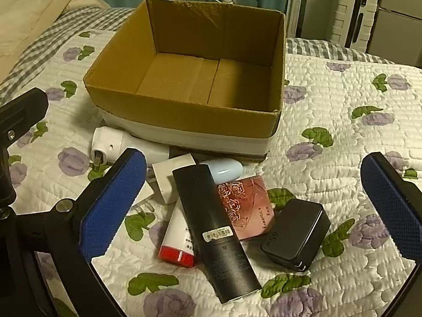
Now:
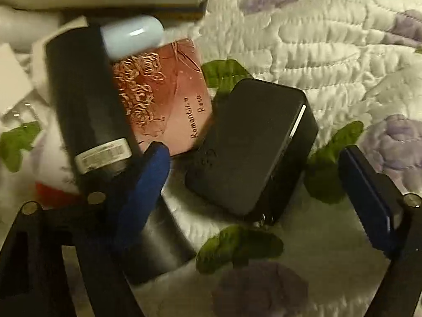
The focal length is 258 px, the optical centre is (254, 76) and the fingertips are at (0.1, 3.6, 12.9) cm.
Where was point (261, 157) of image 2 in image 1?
[301, 235]
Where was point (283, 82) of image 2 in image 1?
[312, 200]
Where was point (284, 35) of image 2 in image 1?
[313, 175]
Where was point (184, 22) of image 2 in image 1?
[252, 163]
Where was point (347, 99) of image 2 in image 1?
[348, 207]
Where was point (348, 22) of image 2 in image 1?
[349, 165]
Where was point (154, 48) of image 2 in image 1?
[238, 179]
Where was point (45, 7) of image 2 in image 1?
[158, 141]
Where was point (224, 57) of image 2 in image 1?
[280, 186]
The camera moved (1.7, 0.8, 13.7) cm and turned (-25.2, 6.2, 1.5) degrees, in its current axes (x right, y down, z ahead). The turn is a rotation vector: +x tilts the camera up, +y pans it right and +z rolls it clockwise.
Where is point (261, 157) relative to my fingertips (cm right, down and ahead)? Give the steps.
Match in image 1: (301, 235)
Lens distortion: too large to triangulate
Depth ≈ 10.7 cm
Right of the camera = (x − centre x) × depth ÷ focal length = (261 − 254) × 10.7 ÷ 258 = 0.3 cm
Down from the camera = (y − centre y) × depth ÷ focal length = (157 − 76) × 10.7 ÷ 258 = 3.4 cm
From the fingertips = (right, down, depth) − fingertips = (0.3, 3.4, 10.7) − (0.1, 3.6, 12.9) = (0.2, -0.2, -2.2) cm
Is that point where the fingertips would close? yes
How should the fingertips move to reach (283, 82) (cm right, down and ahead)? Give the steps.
Match in image 1: (312, 200)
Lens distortion: too large to triangulate
Depth ≈ 15.0 cm
Right of the camera = (x − centre x) × depth ÷ focal length = (283 − 254) × 15.0 ÷ 258 = 1.7 cm
Down from the camera = (y − centre y) × depth ÷ focal length = (82 − 76) × 15.0 ÷ 258 = 0.3 cm
From the fingertips = (right, down, depth) − fingertips = (1.7, 0.3, 15.0) − (0.1, 3.6, 12.9) = (1.6, -3.3, 2.1) cm
Is that point where the fingertips would close? no
